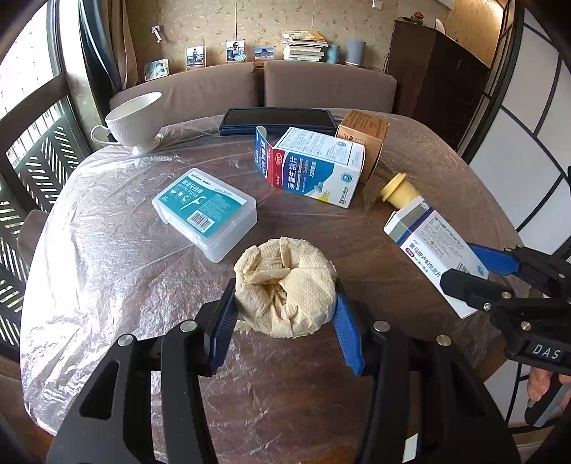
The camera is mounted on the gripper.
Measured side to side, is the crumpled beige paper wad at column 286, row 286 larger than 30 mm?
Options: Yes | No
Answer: Yes
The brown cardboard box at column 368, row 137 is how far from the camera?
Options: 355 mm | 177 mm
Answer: 177 mm
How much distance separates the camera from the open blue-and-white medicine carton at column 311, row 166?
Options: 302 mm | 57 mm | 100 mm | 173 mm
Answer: 173 mm
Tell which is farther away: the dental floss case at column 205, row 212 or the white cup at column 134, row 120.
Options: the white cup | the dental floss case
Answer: the white cup
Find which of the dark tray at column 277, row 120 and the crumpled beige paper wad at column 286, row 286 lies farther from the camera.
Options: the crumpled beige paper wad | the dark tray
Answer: the dark tray
